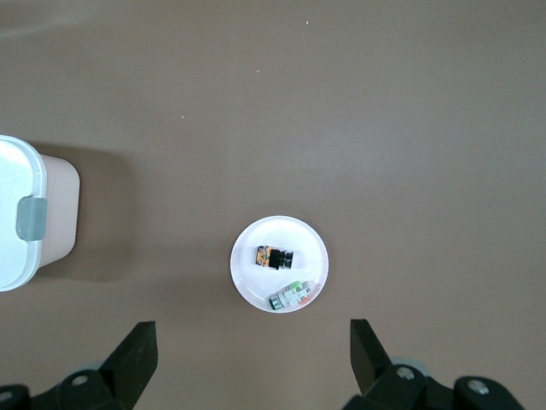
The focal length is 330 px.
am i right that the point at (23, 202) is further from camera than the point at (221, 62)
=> no
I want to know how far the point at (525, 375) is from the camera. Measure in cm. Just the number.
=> 63.0
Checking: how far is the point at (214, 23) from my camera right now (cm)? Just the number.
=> 62.3
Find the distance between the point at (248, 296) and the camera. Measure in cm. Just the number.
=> 63.2
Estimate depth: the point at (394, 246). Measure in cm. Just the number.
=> 62.9
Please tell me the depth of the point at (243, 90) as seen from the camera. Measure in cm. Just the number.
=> 62.6
